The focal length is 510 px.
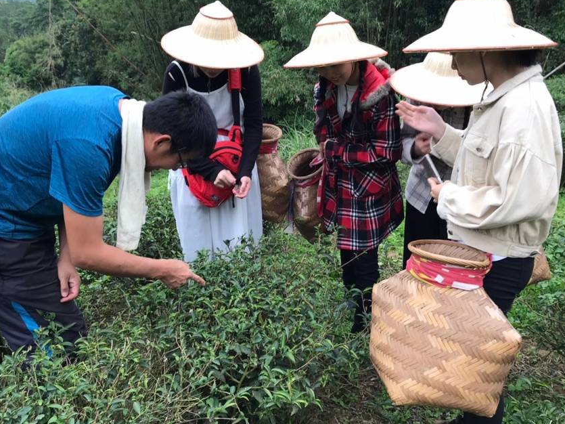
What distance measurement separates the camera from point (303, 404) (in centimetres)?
180

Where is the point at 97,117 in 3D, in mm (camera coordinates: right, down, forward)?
(-629, -320, 1680)

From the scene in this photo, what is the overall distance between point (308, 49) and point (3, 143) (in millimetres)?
1540

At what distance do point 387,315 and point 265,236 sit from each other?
1.13 m

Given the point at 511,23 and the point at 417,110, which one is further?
the point at 417,110

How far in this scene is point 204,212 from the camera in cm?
270

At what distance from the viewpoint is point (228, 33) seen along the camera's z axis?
2.64m

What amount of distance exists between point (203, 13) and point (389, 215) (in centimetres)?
148

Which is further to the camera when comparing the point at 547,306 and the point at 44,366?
the point at 547,306

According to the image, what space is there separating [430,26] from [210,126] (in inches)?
403

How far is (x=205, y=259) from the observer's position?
2.32 meters

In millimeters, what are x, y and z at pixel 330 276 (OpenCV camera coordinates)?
(230, 311, 2460)

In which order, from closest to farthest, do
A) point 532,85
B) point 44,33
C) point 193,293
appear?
point 532,85, point 193,293, point 44,33

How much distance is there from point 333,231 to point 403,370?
1.25m

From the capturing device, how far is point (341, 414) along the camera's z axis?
2322 millimetres

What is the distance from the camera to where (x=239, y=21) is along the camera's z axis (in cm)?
1123

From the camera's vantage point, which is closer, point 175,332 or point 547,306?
point 175,332

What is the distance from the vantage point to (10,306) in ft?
6.38

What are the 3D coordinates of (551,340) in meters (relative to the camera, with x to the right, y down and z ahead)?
(1.28, 0.61, 2.48)

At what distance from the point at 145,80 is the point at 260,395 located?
491 inches

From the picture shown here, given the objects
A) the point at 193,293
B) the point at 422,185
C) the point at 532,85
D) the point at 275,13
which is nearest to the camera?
the point at 532,85

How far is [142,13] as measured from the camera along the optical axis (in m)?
11.7

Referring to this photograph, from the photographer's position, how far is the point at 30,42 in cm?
2405
